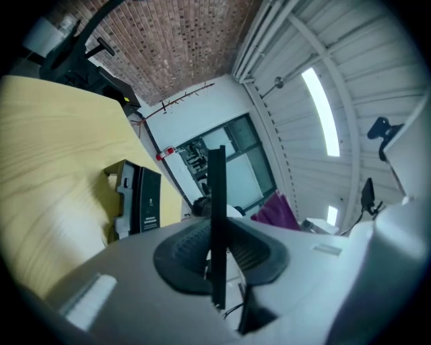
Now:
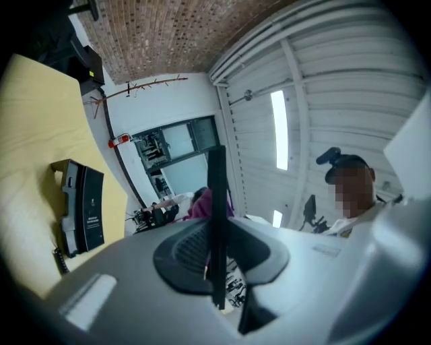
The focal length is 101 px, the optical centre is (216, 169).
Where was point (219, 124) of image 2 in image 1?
[256, 120]
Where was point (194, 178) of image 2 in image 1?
[239, 178]
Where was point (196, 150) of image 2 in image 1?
[237, 151]
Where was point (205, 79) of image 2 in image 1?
[230, 80]
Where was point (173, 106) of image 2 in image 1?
[207, 113]
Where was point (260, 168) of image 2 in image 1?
[309, 160]
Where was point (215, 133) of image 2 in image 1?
[253, 130]
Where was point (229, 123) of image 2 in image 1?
[266, 117]
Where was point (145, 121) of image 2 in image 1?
[185, 132]
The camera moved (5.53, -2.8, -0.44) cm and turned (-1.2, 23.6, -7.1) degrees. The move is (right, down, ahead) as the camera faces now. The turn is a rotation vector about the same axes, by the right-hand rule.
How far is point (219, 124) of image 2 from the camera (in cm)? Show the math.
Match in image 1: (256, 120)
Lens distortion: too large to triangulate
Estimated depth ~ 262.0 cm
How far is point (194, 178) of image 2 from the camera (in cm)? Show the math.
Match in image 1: (239, 178)
Lens distortion: small
With the camera's turn undone = (239, 178) rotated by (1.2, -23.6, 7.1) degrees = (196, 176)
Parallax in x = 196 - 194 = 2 px, too small to triangulate
Estimated depth ~ 279.4 cm
